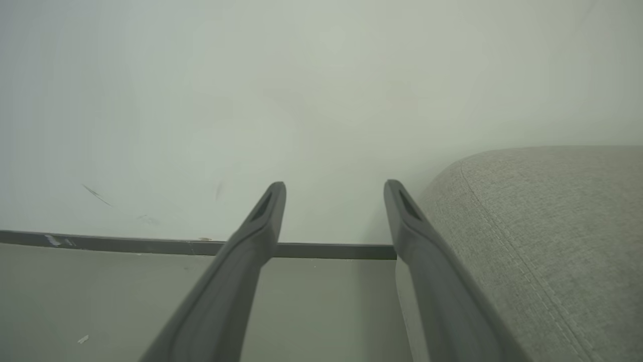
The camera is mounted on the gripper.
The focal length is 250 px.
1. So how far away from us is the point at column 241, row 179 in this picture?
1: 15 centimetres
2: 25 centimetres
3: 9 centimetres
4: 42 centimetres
4
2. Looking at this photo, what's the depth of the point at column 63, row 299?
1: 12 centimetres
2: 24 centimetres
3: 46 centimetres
3
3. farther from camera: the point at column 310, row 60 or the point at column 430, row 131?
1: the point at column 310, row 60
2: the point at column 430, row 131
2
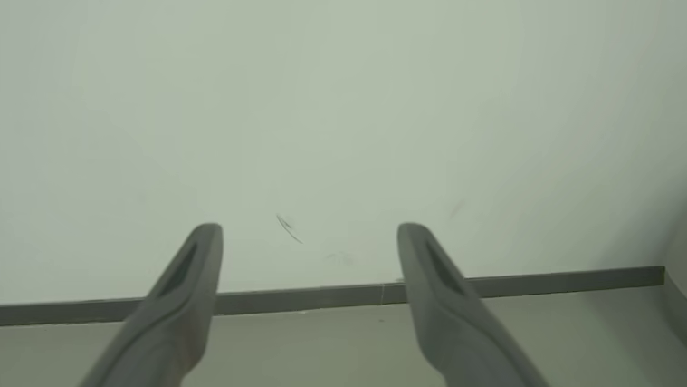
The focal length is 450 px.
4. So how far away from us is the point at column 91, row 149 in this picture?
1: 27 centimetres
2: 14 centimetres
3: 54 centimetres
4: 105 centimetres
3
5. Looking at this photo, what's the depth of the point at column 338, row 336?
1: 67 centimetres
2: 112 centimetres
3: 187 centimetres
1
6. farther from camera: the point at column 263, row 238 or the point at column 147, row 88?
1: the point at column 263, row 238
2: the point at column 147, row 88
1
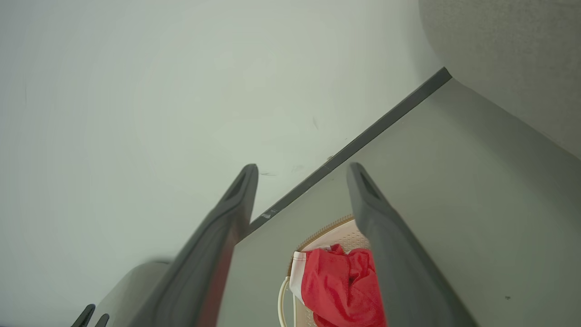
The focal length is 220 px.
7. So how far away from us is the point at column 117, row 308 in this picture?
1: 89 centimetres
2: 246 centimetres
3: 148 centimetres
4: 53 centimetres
1
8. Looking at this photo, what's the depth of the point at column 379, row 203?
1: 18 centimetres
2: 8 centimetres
2
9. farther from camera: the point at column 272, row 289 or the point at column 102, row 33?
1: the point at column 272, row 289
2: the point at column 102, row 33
1
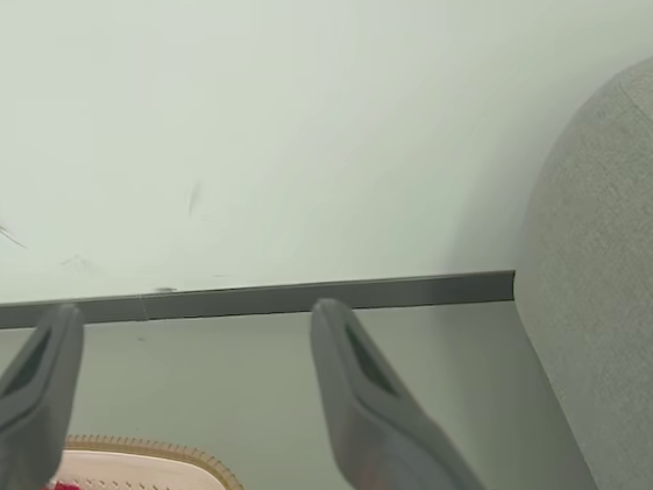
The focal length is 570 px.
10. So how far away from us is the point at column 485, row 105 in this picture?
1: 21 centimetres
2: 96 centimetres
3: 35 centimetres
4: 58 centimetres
4
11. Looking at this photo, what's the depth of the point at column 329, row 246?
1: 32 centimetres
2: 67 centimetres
2
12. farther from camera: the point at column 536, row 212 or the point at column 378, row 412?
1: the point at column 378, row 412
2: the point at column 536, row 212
2
